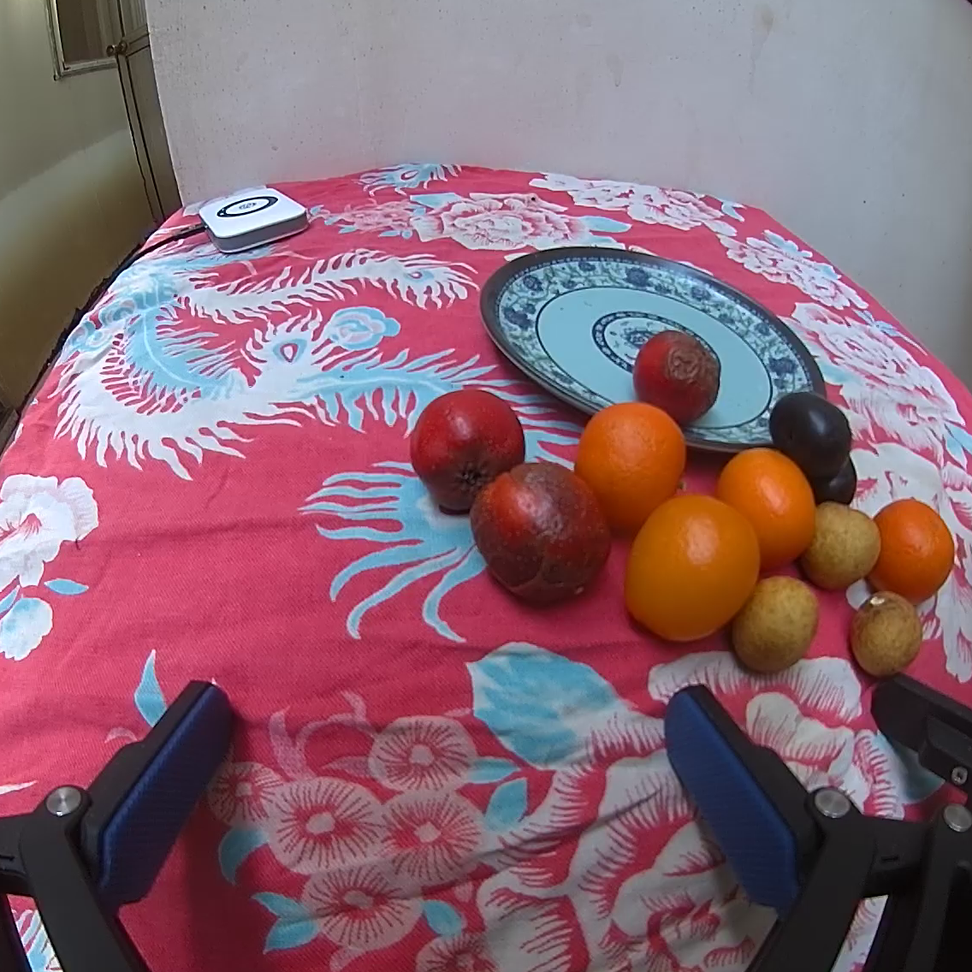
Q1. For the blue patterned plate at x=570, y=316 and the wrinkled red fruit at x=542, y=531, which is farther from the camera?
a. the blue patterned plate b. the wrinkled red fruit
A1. a

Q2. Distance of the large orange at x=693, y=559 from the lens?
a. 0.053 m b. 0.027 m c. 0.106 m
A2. c

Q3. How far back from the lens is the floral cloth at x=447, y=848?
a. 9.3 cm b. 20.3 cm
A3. a

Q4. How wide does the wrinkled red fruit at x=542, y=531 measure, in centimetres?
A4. 2.9 cm

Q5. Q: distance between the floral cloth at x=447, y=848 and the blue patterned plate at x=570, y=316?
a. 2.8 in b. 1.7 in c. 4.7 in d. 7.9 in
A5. d

